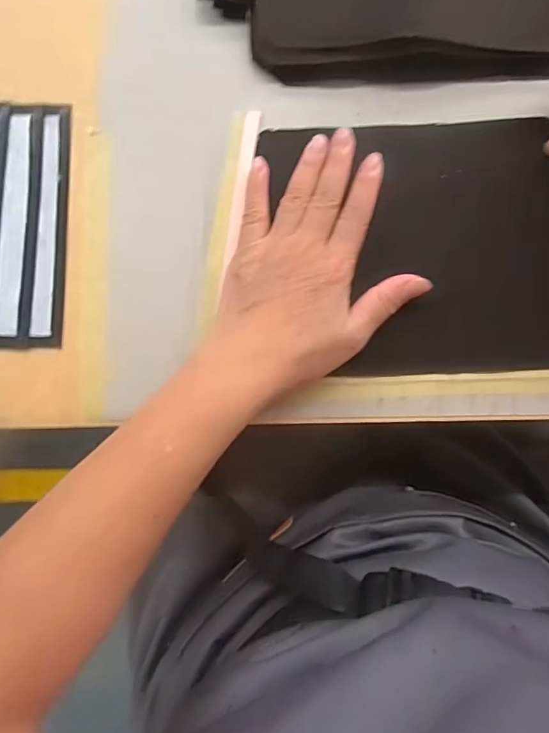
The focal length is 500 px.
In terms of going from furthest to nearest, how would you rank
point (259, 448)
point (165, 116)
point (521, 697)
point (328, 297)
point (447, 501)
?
point (259, 448)
point (447, 501)
point (165, 116)
point (328, 297)
point (521, 697)

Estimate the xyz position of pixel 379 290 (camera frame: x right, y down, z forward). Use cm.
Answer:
(6.8, -5.0, 31.6)

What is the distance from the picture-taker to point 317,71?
0.336 m

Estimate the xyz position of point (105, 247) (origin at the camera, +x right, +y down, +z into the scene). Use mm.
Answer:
(-115, -84, 351)

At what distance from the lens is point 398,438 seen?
46.4cm

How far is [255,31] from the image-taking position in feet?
1.048

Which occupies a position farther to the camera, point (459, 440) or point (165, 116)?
point (459, 440)

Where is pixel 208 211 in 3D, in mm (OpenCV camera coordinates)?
(-46, -110, 347)

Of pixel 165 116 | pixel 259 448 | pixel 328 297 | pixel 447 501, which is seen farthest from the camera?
pixel 259 448

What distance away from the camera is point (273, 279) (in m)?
0.308

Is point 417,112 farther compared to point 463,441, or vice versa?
point 463,441

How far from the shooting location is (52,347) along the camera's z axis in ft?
1.174

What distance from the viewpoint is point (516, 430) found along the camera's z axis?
0.473 metres

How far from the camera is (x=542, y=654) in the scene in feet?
0.779

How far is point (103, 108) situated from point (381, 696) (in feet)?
1.241

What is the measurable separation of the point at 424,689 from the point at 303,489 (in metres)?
0.239

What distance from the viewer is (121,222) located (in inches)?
13.69

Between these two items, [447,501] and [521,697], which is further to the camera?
[447,501]

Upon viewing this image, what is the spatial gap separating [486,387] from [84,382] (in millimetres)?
268

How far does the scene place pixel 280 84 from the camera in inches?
13.31

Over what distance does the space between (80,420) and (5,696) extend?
150 mm

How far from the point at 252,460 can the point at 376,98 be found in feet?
1.001

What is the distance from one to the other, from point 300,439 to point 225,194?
22.5cm
